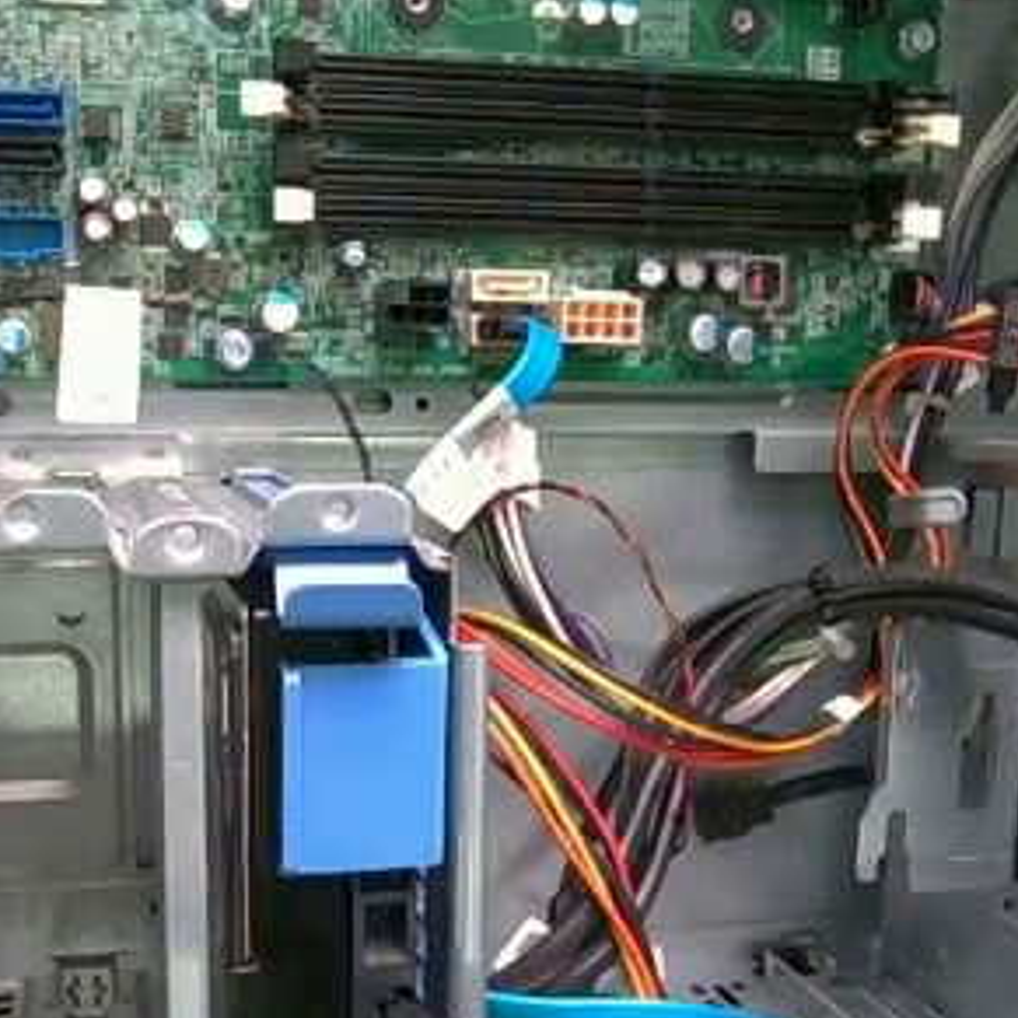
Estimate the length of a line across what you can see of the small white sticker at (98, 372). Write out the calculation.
Real size ≈ 2.3 cm
Edges: (95, 420), (105, 288)
Size in pixels = √((105 - 95)² + (420 - 288)²) = 132 px
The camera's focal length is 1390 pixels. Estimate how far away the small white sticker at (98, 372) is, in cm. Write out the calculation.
Depth = focal length · real size / size in pixels = 1390 · 2.3 / 132 = 24.2 cm
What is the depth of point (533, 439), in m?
0.319
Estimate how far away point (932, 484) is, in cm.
31.9
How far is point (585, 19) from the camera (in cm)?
30.1
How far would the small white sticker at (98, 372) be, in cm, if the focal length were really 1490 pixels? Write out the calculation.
Depth = focal length · real size / size in pixels = 1490 · 2.3 / 132 = 26.0 cm
